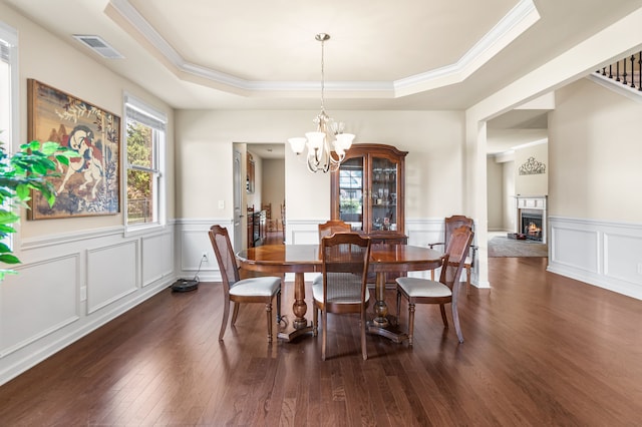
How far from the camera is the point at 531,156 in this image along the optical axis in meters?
9.78

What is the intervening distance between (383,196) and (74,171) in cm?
344

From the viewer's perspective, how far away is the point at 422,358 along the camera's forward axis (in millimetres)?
2539

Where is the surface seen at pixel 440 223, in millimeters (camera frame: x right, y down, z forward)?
(1778, 141, 4949)

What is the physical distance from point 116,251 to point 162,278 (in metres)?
1.12

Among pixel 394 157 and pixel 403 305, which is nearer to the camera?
pixel 403 305

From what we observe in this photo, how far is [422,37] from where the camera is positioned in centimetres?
309

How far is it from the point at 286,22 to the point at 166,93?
2075mm

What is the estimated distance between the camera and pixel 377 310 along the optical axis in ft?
9.96

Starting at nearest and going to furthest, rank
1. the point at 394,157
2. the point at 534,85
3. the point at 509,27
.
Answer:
the point at 509,27 < the point at 534,85 < the point at 394,157

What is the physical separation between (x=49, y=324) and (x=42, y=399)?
30.2 inches

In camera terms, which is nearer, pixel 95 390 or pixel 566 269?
pixel 95 390

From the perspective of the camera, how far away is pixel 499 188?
1212cm

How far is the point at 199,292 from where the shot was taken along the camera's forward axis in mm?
4383

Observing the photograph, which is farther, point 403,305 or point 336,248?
point 403,305

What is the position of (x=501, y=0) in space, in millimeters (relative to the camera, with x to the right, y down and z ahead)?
(1362, -1612, 2523)

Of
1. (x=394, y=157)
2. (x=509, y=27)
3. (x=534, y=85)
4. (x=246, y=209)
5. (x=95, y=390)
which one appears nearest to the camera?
(x=95, y=390)

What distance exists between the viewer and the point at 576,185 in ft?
16.8

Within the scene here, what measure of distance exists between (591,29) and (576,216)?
3.40m

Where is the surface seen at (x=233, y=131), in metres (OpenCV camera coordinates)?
(-1.28, -1.19, 4.87)

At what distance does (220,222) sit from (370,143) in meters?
2.44

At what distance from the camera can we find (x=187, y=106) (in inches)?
184

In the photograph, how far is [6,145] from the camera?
2.24 meters
